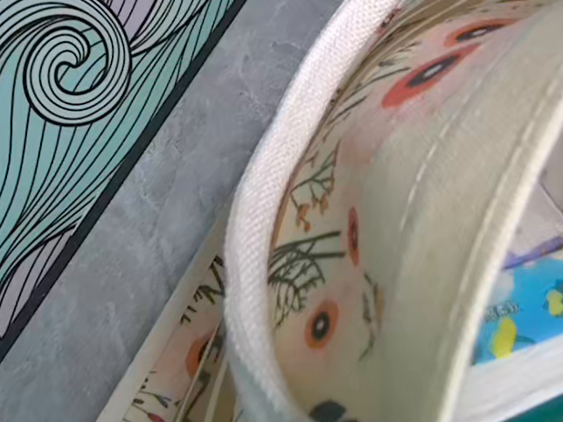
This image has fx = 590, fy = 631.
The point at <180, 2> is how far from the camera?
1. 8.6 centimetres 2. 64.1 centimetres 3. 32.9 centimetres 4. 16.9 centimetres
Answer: 2
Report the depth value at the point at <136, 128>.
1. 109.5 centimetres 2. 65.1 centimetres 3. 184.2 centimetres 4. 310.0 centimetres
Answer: 2
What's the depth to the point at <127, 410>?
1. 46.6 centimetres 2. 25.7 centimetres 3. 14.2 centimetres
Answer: 1
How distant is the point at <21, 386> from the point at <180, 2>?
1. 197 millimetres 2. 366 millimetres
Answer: 2
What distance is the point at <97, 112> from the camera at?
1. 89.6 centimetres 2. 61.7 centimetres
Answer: 2
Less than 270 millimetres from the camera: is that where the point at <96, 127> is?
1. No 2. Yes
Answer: 1
